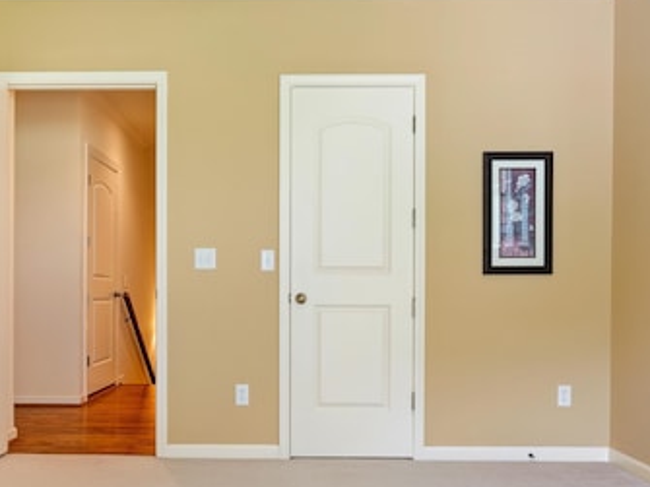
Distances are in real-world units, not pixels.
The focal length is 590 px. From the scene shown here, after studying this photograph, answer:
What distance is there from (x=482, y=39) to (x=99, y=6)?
216cm

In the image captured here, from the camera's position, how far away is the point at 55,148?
4.89 meters

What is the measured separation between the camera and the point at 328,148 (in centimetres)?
337

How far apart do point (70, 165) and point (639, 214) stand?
4.17 m

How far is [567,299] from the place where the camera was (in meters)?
3.38

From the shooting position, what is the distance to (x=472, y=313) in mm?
3349

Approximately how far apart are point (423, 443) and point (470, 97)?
196 cm

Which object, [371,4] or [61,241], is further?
[61,241]

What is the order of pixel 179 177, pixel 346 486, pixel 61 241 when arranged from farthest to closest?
pixel 61 241 > pixel 179 177 > pixel 346 486

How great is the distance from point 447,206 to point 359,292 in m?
0.68

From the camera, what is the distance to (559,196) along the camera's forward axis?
11.2 ft

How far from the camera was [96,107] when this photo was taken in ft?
17.2

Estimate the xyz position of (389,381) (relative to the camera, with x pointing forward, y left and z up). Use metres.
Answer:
(3.29, -0.35, -0.78)

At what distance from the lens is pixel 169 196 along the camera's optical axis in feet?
10.7

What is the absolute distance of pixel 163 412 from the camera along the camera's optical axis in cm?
317

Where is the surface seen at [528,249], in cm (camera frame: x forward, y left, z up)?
(339, -113, -4)

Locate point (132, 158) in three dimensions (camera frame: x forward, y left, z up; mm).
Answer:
(6518, 2169, 945)

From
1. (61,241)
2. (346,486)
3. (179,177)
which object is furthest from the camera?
(61,241)

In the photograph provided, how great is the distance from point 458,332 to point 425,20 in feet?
5.77

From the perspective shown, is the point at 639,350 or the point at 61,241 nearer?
the point at 639,350

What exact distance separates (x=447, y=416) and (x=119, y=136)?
4425 millimetres

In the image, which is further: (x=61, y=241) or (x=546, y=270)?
(x=61, y=241)

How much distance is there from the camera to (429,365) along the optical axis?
3.30m
